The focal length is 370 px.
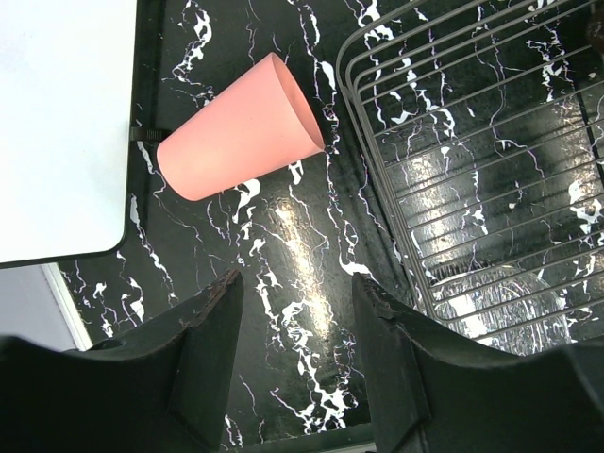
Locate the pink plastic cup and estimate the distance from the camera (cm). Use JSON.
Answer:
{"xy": [241, 132], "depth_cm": 28.3}

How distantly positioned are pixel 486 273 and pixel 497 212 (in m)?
0.060

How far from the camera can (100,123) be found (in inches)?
12.82

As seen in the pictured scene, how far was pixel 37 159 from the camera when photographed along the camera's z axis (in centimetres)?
29.6

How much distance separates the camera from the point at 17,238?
0.979 ft

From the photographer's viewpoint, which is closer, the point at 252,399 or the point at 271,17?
the point at 271,17

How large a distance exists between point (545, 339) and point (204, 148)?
37.4cm

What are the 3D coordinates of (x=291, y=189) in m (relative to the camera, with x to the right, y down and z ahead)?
(-0.012, -0.040, 0.364)

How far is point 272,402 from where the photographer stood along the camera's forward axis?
0.415 m

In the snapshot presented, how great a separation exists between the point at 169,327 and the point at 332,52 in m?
0.316

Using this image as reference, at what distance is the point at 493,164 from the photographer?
0.338 m

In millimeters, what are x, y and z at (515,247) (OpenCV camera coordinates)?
(204, 17, 351)

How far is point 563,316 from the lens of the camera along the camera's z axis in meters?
0.360

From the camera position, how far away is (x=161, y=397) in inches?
2.44

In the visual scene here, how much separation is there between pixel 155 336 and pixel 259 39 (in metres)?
0.328

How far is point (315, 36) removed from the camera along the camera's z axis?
333 millimetres

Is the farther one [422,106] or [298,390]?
[298,390]

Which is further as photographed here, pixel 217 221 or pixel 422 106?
pixel 217 221

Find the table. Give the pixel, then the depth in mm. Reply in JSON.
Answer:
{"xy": [282, 245], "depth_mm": 377}

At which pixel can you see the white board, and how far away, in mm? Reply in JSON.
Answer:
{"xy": [57, 123], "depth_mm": 300}
